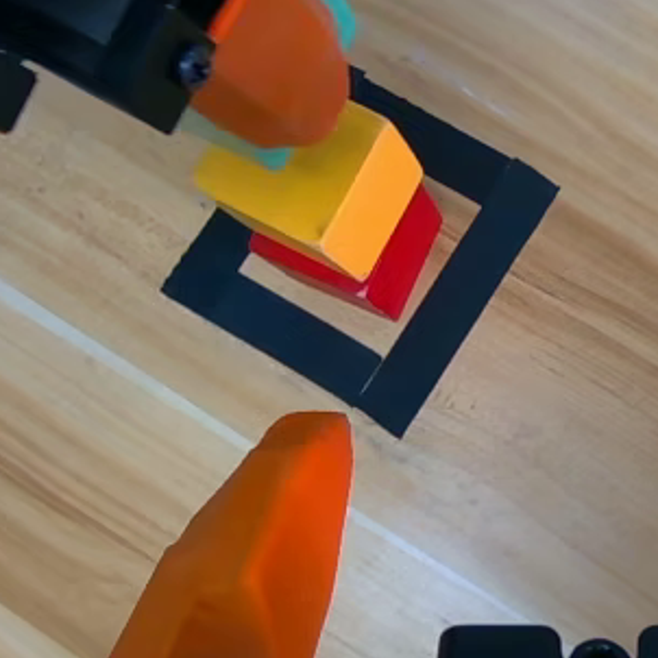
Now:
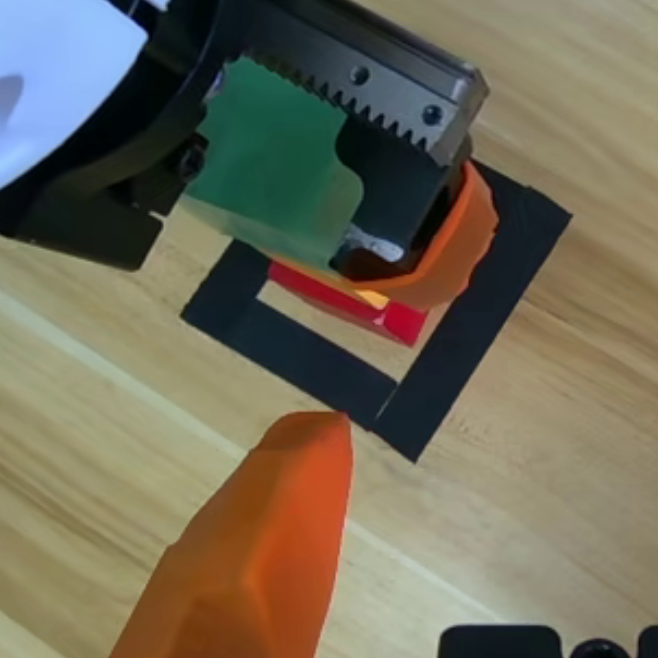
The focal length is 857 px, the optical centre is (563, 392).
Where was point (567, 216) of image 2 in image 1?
[554, 189]
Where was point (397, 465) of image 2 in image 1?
[382, 440]
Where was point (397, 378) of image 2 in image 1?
[382, 352]
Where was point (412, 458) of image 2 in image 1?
[398, 434]
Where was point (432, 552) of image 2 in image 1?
[418, 529]
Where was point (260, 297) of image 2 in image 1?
[242, 270]
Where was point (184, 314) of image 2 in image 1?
[164, 289]
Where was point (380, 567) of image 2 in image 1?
[365, 544]
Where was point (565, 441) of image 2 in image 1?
[552, 417]
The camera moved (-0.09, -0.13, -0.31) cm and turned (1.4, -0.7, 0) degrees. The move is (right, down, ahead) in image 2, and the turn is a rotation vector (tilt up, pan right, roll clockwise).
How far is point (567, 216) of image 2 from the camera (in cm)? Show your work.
Same point in image 1: (554, 189)
Lens distortion: small
With the camera's turn undone = (554, 189) rotated by (-1.4, 0.7, 0) degrees = (564, 211)
Shift in y = 211 - 216 = -5 px, too small to triangulate
Depth by eye ~ 30.0 cm
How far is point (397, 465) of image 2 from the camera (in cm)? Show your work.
Same point in image 1: (382, 440)
Lens distortion: small
With the camera's turn undone = (382, 440) rotated by (-1.4, 0.7, 0) degrees = (393, 461)
Shift in x = 393 - 397 = -4 px, too small to triangulate
Depth by eye ~ 29.2 cm
